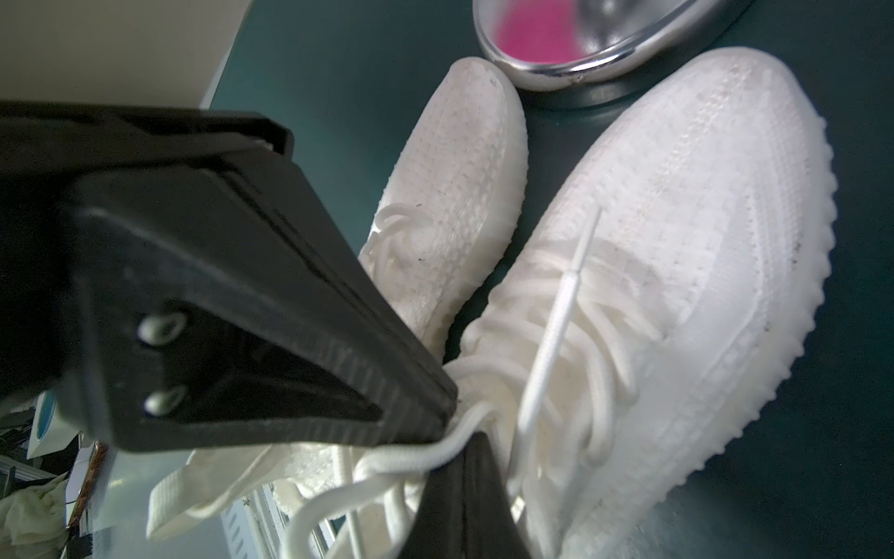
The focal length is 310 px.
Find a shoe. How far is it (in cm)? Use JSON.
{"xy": [706, 175], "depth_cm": 10.6}
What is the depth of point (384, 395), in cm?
7.2
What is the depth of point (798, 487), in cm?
10.8
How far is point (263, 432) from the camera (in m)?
0.07
